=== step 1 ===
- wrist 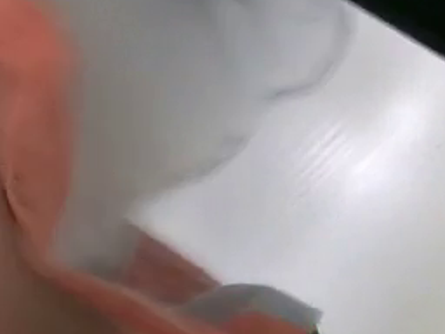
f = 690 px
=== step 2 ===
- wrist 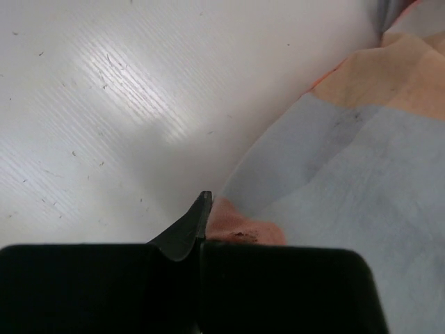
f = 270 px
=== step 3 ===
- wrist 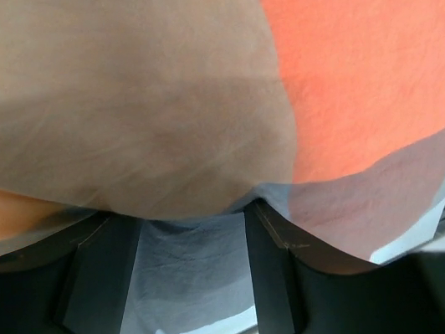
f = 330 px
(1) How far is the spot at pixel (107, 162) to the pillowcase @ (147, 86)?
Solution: 2.9 centimeters
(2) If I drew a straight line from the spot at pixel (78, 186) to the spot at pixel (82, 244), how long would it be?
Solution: 3.7 centimeters
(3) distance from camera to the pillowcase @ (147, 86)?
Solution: 10.8 centimeters
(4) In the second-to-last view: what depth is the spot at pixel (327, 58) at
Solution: 29.8 centimeters
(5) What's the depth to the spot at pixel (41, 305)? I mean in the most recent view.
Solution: 6.0 centimeters
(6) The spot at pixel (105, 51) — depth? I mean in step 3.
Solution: 9.9 centimeters
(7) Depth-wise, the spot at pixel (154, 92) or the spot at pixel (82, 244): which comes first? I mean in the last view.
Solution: the spot at pixel (82, 244)
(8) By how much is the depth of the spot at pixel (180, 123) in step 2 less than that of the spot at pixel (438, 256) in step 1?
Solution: 6.9 centimeters
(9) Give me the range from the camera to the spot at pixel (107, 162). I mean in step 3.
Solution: 11.2 centimeters
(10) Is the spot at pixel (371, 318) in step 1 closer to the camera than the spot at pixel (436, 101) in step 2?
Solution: no
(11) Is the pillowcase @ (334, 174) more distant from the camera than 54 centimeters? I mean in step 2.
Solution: no
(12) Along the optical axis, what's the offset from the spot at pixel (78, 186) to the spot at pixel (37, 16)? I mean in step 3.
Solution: -2.5 centimeters
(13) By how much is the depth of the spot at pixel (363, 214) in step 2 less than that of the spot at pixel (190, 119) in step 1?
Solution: 7.0 centimeters
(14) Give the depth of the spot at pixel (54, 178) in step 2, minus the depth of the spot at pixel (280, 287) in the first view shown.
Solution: -6.8 centimeters
